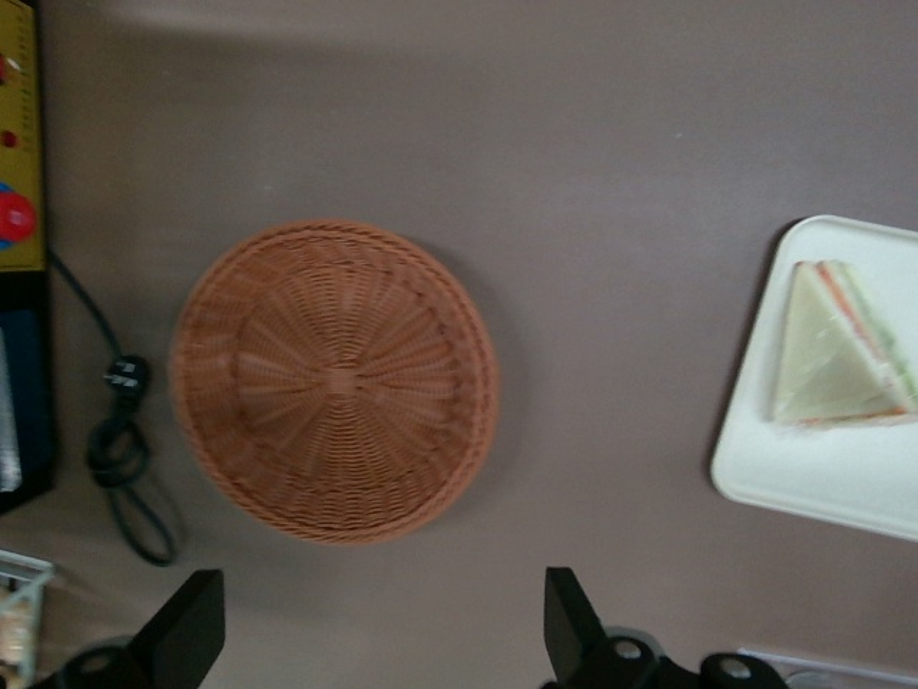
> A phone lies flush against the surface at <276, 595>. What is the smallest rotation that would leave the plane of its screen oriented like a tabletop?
0°.
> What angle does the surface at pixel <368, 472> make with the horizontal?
7°.
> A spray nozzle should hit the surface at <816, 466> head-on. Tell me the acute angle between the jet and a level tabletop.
90°.
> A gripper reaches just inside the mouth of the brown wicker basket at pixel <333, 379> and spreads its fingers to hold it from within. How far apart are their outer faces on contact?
10.8 inches.
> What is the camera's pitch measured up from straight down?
11°.
